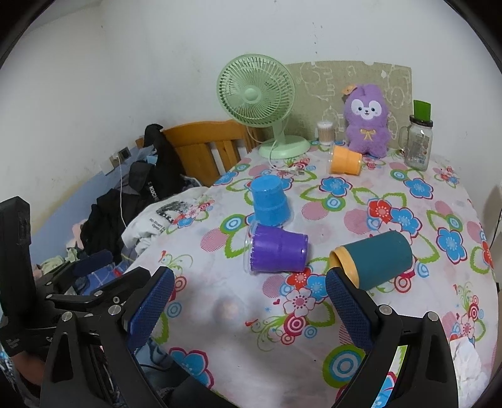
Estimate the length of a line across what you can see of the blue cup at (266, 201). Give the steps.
Real span ≈ 5.9 cm
Edge pixels: (253, 204), (287, 197)
Apparent span = √((287 − 253)² + (204 − 197)²) = 35 px
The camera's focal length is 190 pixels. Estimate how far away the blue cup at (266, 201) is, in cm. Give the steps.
Depth = focal length × real span / apparent span = 190 × 5.9 / 35 = 32.0 cm
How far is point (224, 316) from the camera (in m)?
0.237
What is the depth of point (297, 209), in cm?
37.1
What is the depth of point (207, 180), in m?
1.056
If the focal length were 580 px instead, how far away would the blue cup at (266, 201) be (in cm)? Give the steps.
Depth = focal length × real span / apparent span = 580 × 5.9 / 35 = 97.8 cm
